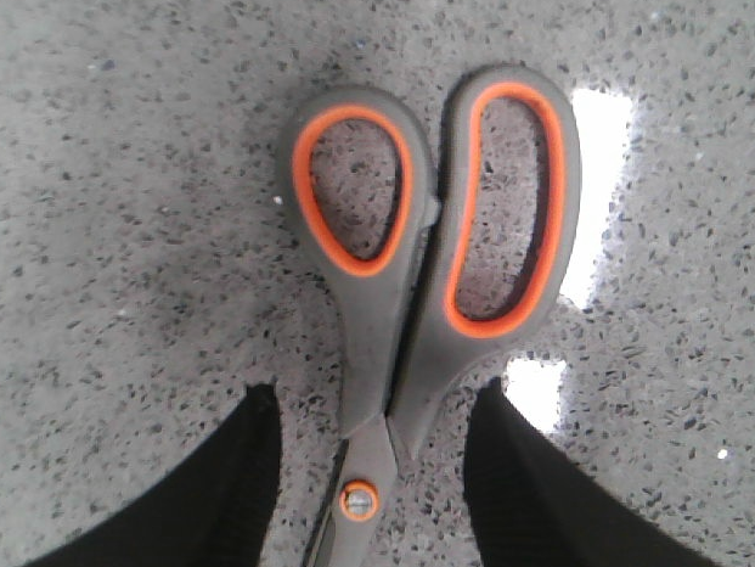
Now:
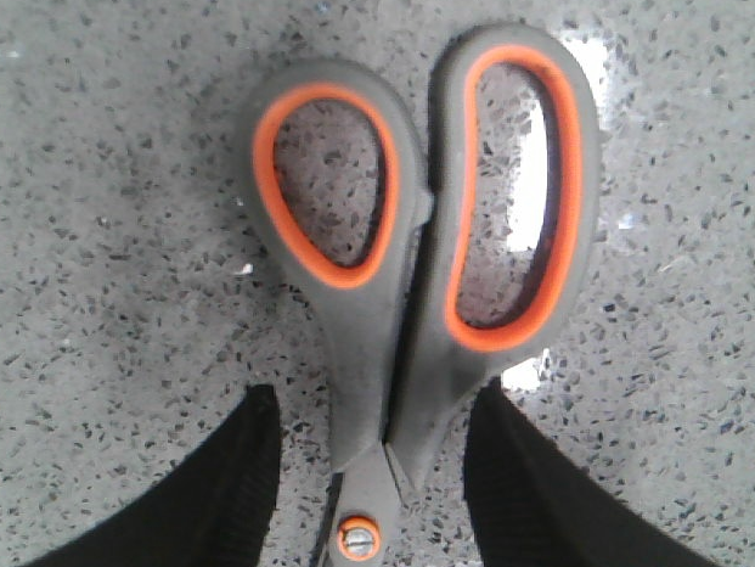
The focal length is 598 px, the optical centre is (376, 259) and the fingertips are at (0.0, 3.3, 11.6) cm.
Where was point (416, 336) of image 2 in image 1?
[418, 322]
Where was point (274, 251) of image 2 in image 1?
[303, 242]
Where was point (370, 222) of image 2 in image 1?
[386, 223]
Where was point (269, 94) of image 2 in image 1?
[310, 112]
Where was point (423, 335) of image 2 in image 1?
[425, 321]
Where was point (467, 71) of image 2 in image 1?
[474, 101]
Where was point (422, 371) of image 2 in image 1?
[421, 353]
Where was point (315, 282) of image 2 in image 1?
[336, 270]
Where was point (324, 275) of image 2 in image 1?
[343, 264]
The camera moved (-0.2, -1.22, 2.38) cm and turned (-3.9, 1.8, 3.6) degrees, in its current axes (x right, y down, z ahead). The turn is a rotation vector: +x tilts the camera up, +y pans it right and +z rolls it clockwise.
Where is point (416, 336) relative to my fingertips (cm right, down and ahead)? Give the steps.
Match in image 1: (418, 322)
Lens distortion: small
Without the rotation = (418, 322) rotated by (3.9, -1.8, -3.6) degrees = (402, 279)
Disparity in y = 279 - 336 = -57 px
Pixels from centre = 279 - 259 = 20 px
Depth = (focal length · move down - pixels from centre · move ahead) / disparity = (598 · (-1.22) - 20 · 2.38) / (-57) = (-729.56 - 47.6) / (-57) = -777.16 / (-57) = 13.6 cm
Right of the camera = (x - centre x) · depth / focal length = (416 - 376) · 13.6 / 598 = 0.9 cm
Down from the camera = (y - centre y) · depth / focal length = (336 - 259) · 13.6 / 598 = 1.8 cm
From the fingertips = (right, down, depth) - fingertips = (0.9, 1.8, 13.6) - (0.0, 3.3, 11.6) = (0.9, -1.5, 2.0) cm
Between the fingers? no
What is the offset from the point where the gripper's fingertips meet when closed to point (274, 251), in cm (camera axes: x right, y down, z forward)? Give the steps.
Match in image 1: (303, 242)
Lens distortion: small
Without the rotation = (303, 242) rotated by (3.9, -1.8, -3.6) degrees = (281, 206)
Disparity in y = 206 - 251 = -45 px
Pixels from centre = 206 - 259 = -53 px
Depth = (focal length · move down - pixels from centre · move ahead) / disparity = (598 · (-1.22) - (-53) · 2.38) / (-45) = (-729.56 - (-126.14)) / (-45) = -603.42 / (-45) = 13.4 cm
Right of the camera = (x - centre x) · depth / focal length = (274 - 376) · 13.4 / 598 = -2.3 cm
Down from the camera = (y - centre y) · depth / focal length = (251 - 259) · 13.4 / 598 = -0.2 cm
From the fingertips = (right, down, depth) - fingertips = (-2.3, -0.2, 13.4) - (0.0, 3.3, 11.6) = (-2.3, -3.5, 1.8) cm
Between the fingers? no
